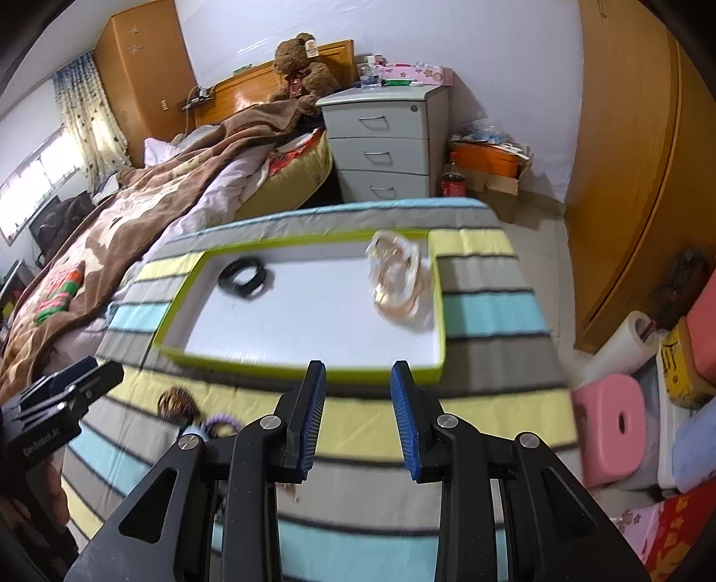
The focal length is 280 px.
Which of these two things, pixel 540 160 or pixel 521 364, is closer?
pixel 521 364

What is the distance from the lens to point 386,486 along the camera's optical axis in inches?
6.09

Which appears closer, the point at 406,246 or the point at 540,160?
the point at 406,246

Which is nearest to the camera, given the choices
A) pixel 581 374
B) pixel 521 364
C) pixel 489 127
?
pixel 521 364

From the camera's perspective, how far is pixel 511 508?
0.050 m

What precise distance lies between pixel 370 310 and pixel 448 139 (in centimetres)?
112.0

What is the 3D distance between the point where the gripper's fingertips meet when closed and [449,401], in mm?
97

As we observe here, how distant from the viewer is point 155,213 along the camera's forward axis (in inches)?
27.47

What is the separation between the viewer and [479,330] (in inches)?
8.63

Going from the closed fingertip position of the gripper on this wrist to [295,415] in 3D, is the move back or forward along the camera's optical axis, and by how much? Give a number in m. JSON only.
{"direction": "back", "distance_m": 0.050}

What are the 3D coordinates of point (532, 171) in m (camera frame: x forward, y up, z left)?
(1.008, 0.613, -0.837)

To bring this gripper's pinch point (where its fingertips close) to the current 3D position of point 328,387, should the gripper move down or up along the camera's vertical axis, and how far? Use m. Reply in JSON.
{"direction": "down", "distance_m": 0.032}

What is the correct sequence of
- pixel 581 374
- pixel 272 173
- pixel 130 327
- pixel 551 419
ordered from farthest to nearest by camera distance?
pixel 272 173
pixel 581 374
pixel 130 327
pixel 551 419

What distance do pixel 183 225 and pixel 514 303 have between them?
2.321 ft

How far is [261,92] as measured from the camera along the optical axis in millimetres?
1228

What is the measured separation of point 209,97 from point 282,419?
2.187 metres

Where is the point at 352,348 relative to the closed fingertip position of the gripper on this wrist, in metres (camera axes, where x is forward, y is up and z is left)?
(0.099, -0.004, 0.004)

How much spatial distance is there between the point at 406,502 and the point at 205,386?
0.654 feet

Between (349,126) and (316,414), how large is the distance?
100.1 centimetres

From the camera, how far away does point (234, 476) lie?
53mm

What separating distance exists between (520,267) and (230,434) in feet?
1.056

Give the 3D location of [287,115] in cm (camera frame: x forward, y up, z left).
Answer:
(93.0, 76.6, 28.6)

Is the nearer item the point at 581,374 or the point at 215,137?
the point at 581,374

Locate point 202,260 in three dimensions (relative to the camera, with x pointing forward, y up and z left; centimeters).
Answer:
(30.7, 5.1, 19.4)

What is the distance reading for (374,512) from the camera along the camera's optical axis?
14.4cm

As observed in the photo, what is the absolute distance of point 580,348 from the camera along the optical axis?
25.05 inches

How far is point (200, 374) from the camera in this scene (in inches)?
9.20
